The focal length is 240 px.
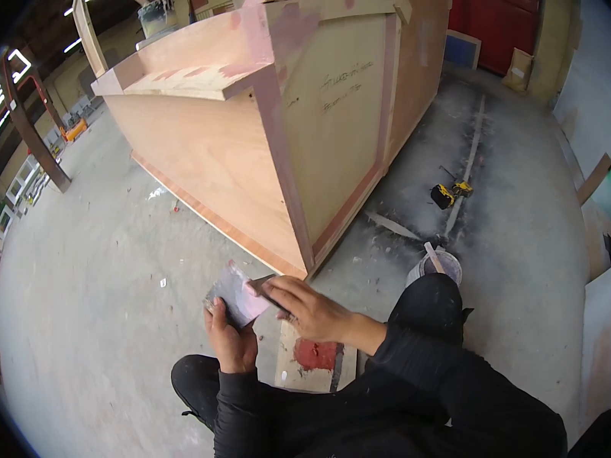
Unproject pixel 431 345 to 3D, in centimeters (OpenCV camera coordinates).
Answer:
(20.5, 19.5, 31.5)

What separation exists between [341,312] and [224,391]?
0.244m

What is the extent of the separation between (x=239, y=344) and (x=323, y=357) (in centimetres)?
51.7

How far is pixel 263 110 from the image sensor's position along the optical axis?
33.0 centimetres

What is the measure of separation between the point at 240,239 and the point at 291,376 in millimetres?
580

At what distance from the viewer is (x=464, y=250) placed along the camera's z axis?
0.895 m

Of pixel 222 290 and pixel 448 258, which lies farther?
pixel 448 258

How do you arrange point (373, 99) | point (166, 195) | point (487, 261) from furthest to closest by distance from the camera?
point (166, 195), point (487, 261), point (373, 99)

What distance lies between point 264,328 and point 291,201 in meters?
0.554

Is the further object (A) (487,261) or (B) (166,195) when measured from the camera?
(B) (166,195)

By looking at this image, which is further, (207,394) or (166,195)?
(166,195)

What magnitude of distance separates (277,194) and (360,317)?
0.299 m

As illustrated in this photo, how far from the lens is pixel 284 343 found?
0.790m

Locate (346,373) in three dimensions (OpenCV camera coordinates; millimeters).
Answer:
(134, 500, 698)

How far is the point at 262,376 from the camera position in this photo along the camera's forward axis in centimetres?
74.9

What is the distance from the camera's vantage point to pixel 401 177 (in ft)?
3.728

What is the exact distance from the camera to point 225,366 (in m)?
0.318

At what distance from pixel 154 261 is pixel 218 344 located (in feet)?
3.304

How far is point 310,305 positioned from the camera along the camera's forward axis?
1.170 feet

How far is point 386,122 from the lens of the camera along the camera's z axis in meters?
0.834

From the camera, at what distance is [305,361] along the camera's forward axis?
0.749m

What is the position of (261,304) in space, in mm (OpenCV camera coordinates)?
(-72, 123, 367)

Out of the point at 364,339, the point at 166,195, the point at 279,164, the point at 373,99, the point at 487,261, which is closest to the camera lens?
the point at 364,339
